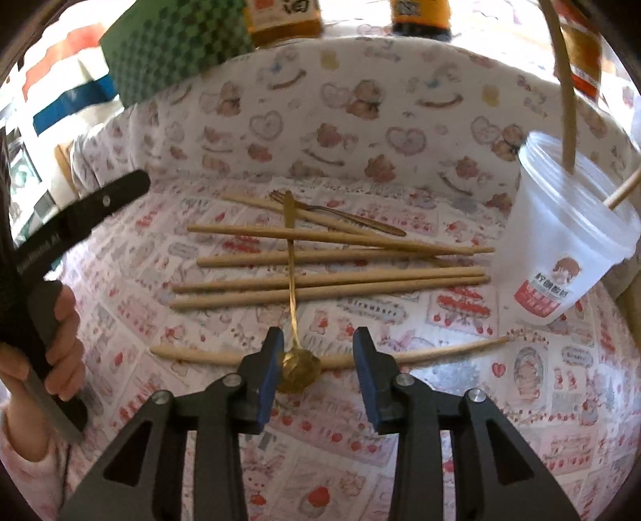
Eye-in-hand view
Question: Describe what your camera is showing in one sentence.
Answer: Black gripper jaws reach over a pink cartoon-print cloth where wooden chopsticks, a gold spoon and a fork lie beside a white plastic cup, with a hand at the left.

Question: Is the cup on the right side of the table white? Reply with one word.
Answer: Yes

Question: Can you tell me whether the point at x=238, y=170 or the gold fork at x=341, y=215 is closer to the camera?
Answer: the gold fork at x=341, y=215

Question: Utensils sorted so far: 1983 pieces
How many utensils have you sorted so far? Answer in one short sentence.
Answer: I have sorted 1983 pieces so far.

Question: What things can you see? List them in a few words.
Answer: Chopsticks, spoon, fork, plastic cup, bottles, printed cloth

